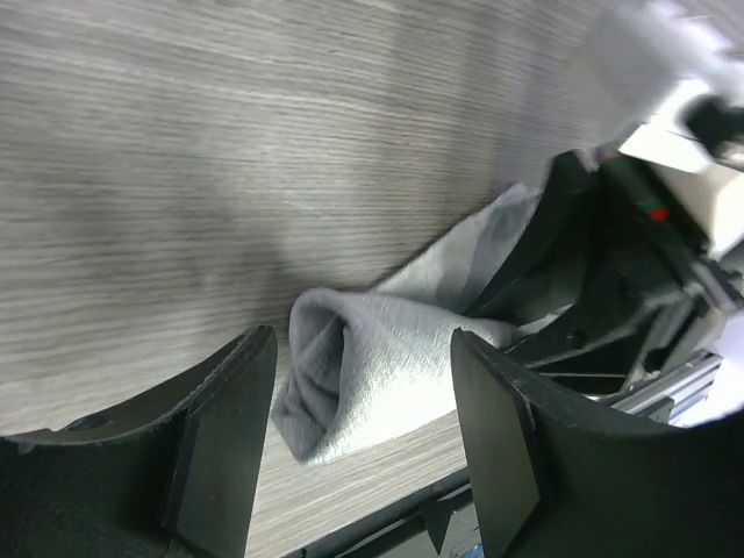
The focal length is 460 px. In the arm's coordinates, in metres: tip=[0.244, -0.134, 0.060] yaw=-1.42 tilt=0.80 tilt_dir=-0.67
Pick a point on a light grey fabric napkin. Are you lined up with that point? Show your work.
Light grey fabric napkin: pixel (370, 377)
Going straight down, the gripper lands at: (291, 292)
Offset right in the image ~ 0.014 m
Offset up in the image ~ -0.027 m
Image right, in the arm's axes = (cos(yaw), sin(yaw)) = (cos(-1.42), sin(-1.42)) = (0.150, -0.989)
Image up, in the arm's axes = (-sin(yaw), cos(yaw)) = (0.989, 0.150)
Move = offset right * image right + offset up * image up = 0.014 * (0.150, -0.989) + (-0.027) * (0.989, 0.150) = (-0.025, -0.018) m
Goal = tip + move = (0.244, -0.134) + (-0.025, -0.018) = (0.219, -0.152) m
Distance to move = sqrt((-0.025)**2 + (-0.018)**2) = 0.031 m
Lined up (within 0.02 m)? 0.031 >= 0.02, so no
